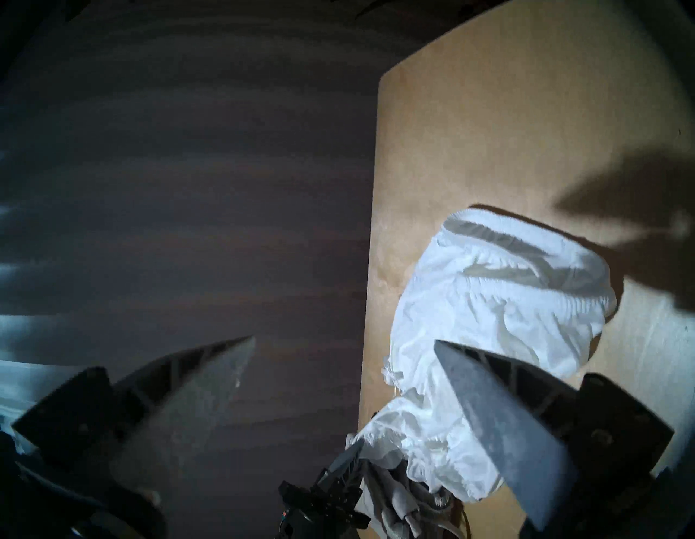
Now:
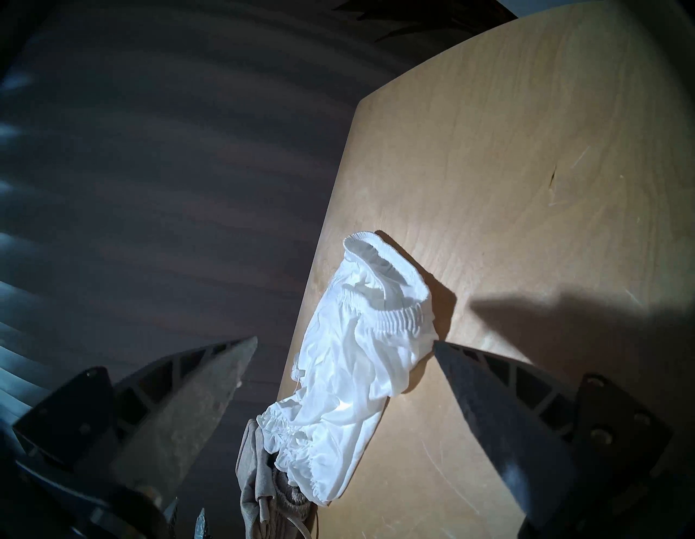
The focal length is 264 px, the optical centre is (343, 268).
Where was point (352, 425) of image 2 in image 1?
hidden
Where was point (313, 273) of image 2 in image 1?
[375, 270]
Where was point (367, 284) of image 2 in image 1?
[489, 265]
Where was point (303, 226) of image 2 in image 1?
[327, 226]
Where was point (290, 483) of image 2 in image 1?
[431, 490]
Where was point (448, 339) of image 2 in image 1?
[623, 302]
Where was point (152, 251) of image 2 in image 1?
[185, 292]
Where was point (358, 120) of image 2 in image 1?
[388, 96]
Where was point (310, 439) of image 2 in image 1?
[445, 443]
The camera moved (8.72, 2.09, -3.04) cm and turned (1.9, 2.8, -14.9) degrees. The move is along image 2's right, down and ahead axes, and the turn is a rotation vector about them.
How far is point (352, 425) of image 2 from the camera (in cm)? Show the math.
Match in image 1: hidden, so can't triangulate
Depth ~ 23.4 cm
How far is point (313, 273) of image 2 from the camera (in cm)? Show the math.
Match in image 1: (375, 270)
Lens distortion: small
Without the rotation = (375, 270) rotated by (-1.9, -2.8, 14.9) degrees = (359, 285)
Disparity in x = 359 - 313 = 46 px
Pixels from centre = 359 - 343 = 16 px
Depth = (focal length * move right - pixels from centre * move ahead) / disparity = (264 * 8.72 - 16 * (-3.04)) / 46 = (2302.08 - (-48.64)) / 46 = 2350.72 / 46 = 51.1 cm
